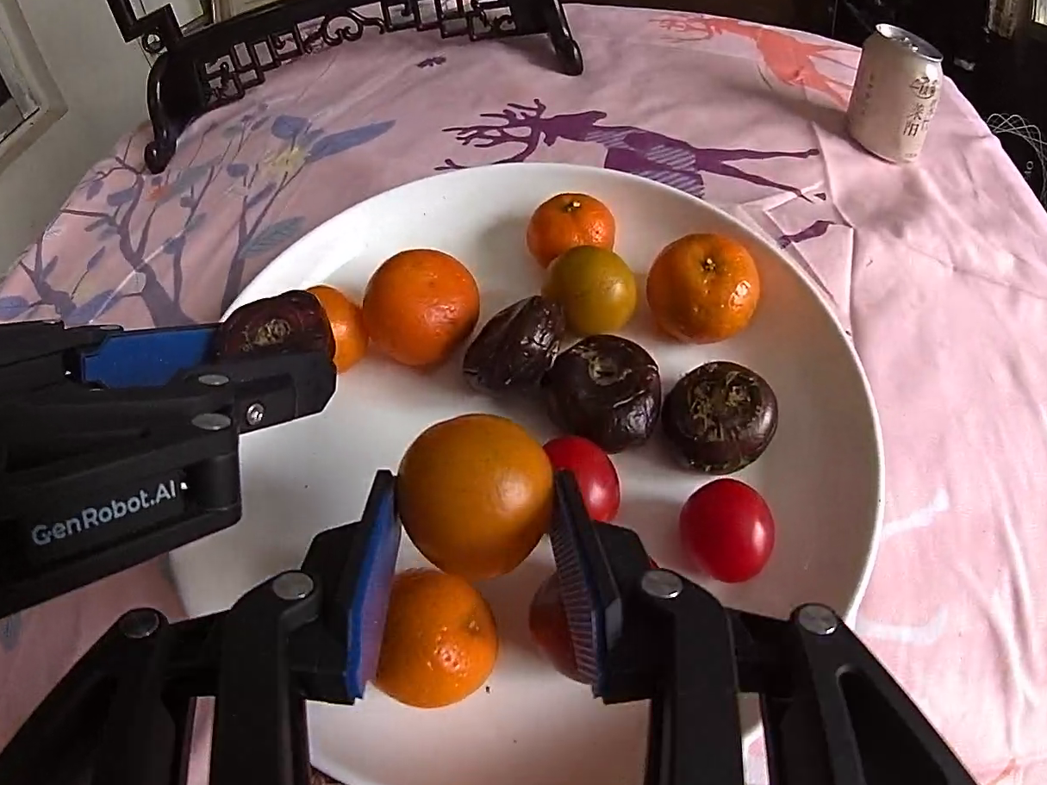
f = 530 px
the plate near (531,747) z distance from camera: 119 mm
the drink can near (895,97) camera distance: 236 mm
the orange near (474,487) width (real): 35 mm
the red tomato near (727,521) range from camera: 135 mm
